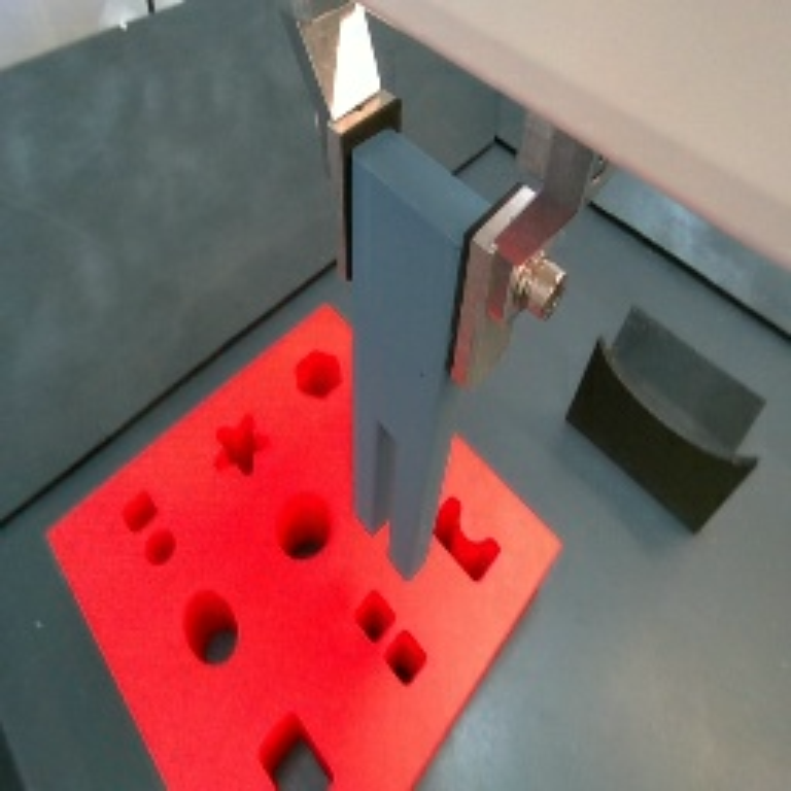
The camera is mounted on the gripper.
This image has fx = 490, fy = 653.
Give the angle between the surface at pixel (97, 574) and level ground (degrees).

1 degree.

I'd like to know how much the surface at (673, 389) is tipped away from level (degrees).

48 degrees.

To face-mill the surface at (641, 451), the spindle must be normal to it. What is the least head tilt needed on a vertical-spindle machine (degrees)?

90 degrees.

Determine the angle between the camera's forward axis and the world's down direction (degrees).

39 degrees.

